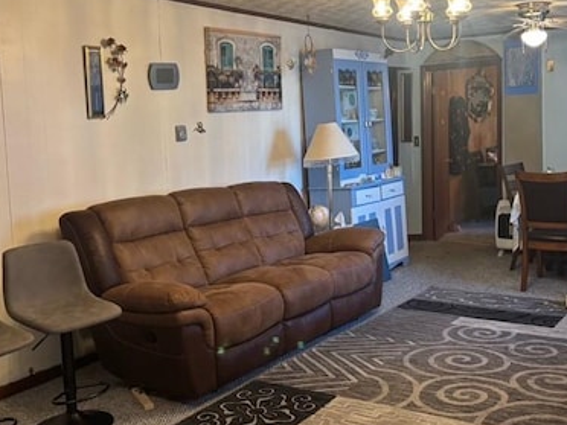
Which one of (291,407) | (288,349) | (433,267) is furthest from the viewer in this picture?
(433,267)

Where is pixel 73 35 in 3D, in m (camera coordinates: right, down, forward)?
(-1.22, -1.04, 4.04)

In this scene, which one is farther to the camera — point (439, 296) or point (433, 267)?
point (433, 267)

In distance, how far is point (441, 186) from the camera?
7.47 m

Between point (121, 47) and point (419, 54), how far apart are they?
4.00 m

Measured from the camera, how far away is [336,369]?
3.94 meters

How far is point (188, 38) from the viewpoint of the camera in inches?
187

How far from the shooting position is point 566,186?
4.98m

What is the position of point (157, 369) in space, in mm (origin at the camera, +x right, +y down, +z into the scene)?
(-637, 800, 3615)

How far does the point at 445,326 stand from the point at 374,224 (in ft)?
4.98

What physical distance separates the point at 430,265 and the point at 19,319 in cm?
389

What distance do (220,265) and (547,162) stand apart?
158 inches

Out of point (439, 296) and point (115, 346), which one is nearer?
point (115, 346)

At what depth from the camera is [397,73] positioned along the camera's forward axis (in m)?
7.16

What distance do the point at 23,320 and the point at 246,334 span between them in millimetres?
1092

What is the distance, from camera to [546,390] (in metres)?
3.49

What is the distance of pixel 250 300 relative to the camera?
149 inches

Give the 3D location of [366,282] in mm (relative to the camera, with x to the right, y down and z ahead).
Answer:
(575, 480, 4688)

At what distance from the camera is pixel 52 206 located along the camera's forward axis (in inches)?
157

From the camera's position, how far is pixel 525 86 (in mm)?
6820

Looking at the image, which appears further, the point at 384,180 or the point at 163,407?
the point at 384,180

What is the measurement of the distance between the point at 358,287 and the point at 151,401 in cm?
159

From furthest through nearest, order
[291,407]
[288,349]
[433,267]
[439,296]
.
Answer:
[433,267] → [439,296] → [288,349] → [291,407]
